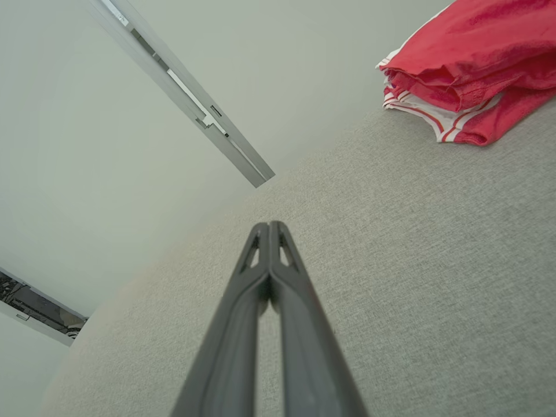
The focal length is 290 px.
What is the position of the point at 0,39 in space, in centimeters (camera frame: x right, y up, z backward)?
(-66.7, 40.9, -61.3)

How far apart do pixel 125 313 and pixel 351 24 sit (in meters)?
0.762

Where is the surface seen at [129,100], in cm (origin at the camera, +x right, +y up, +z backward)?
(-38.4, 28.0, -71.2)

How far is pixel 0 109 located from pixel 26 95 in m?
0.097

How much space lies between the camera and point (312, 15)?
24.98 inches

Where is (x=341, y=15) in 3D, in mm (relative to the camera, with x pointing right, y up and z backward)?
(141, 429, -638)

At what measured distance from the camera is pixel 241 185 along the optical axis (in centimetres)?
86.1

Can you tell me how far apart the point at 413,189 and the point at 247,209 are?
26.6cm

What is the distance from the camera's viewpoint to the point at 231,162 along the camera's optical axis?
821 millimetres

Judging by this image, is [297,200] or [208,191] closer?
[297,200]

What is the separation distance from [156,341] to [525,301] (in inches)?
14.74

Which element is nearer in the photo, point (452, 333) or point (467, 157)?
point (452, 333)

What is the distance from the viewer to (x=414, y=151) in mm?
303

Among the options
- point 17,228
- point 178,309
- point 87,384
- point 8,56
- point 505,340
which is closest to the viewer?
point 505,340

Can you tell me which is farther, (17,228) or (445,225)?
(17,228)

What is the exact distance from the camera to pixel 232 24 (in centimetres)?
63.5

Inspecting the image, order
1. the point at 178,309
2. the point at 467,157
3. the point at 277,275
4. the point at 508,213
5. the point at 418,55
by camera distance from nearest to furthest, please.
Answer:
the point at 277,275
the point at 508,213
the point at 467,157
the point at 418,55
the point at 178,309

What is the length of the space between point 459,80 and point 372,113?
8.30 inches

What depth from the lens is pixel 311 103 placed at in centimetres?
74.0

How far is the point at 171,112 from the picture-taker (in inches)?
28.90

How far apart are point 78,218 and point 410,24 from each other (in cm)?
109.0

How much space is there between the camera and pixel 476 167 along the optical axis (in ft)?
0.795

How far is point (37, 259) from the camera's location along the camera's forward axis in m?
0.989
